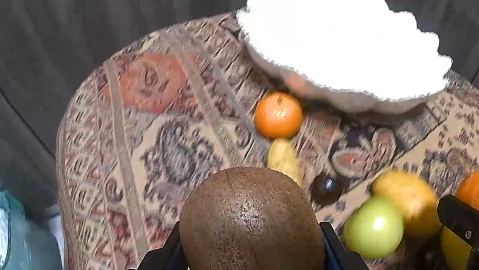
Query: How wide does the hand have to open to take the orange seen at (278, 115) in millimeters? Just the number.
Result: 47
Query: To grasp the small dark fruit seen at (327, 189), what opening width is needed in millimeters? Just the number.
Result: 28
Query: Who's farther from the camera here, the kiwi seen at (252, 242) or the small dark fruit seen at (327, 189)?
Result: small dark fruit
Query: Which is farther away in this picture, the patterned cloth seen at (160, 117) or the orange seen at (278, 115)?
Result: patterned cloth
